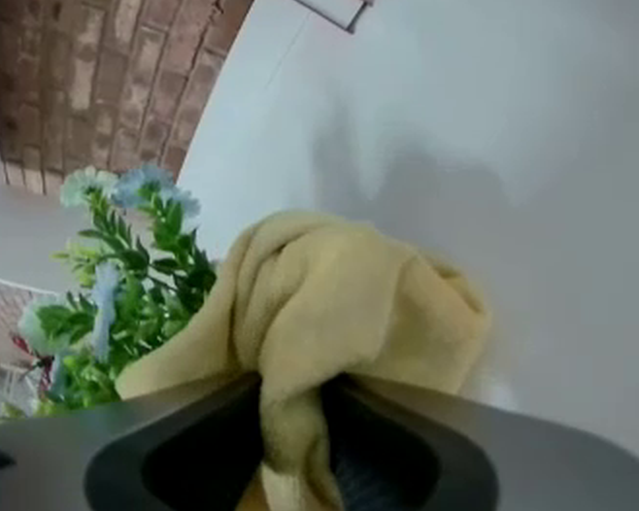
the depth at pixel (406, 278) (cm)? 11.1 cm
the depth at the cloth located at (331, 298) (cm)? 10.1 cm
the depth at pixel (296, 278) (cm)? 10.3 cm
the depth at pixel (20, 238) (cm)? 45.6 cm
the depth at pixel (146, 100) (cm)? 48.4 cm
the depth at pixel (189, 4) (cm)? 36.1 cm
